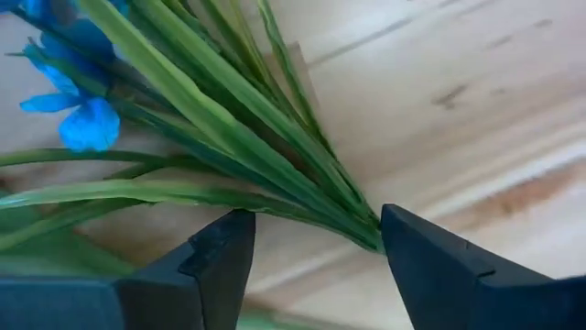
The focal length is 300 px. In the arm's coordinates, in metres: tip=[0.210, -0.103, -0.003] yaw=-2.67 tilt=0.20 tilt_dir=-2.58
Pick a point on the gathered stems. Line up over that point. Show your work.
Gathered stems: pixel (352, 215)
Going straight down, the gripper lands at: (322, 219)
Offset right in the image ≈ 0.011 m
Offset up in the image ≈ 0.001 m
Image right, in the arm's axes = (cos(yaw), sin(yaw)) = (cos(-2.67), sin(-2.67)) = (-0.891, -0.454)
Image up, in the arm's axes = (-sin(yaw), cos(yaw)) = (0.454, -0.891)
Move = offset right × image right + offset up × image up = 0.011 × (-0.891, -0.454) + 0.001 × (0.454, -0.891) = (-0.009, -0.006) m
Goal = tip + move = (0.210, -0.103) + (-0.009, -0.006) = (0.201, -0.109) m
Length of the move = √((-0.009)² + (-0.006)²) = 0.011 m
Lined up to begin with (within 0.02 m)? 0.011 < 0.02, so yes
